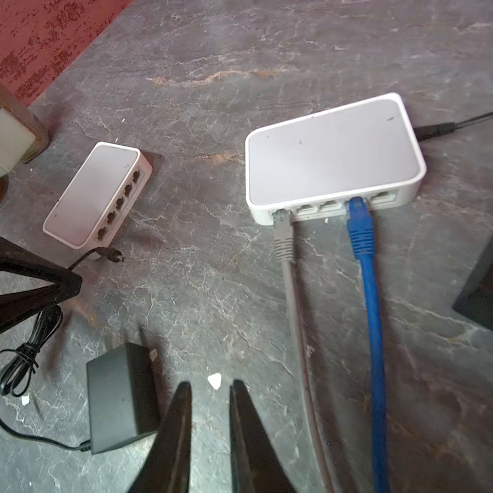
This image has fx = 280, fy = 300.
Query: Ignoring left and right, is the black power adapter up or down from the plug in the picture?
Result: down
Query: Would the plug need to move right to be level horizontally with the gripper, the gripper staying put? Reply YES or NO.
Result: YES
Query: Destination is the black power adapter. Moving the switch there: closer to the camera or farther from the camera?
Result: closer
